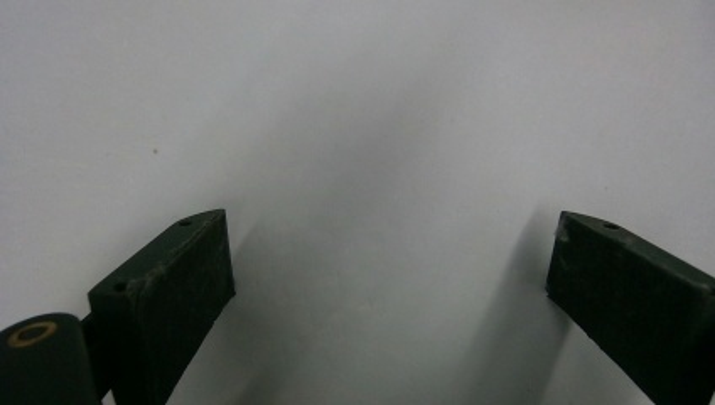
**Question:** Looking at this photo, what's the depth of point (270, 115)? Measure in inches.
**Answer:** approx. 4.4 in

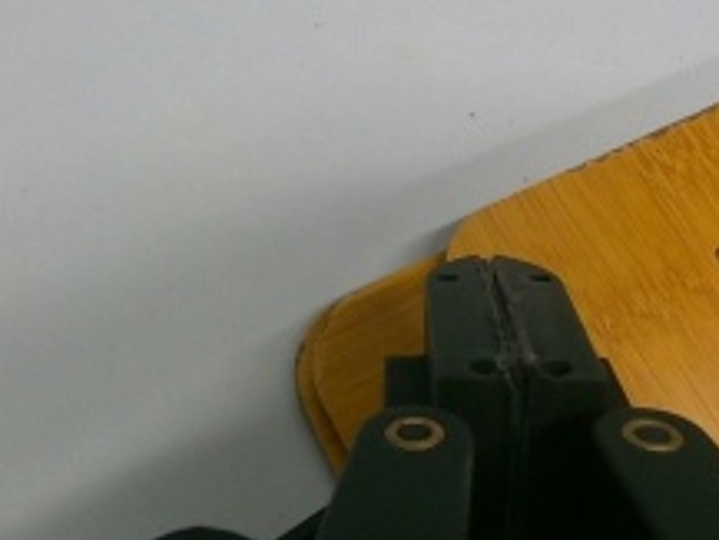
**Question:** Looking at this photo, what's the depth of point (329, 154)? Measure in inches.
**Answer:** approx. 5.3 in

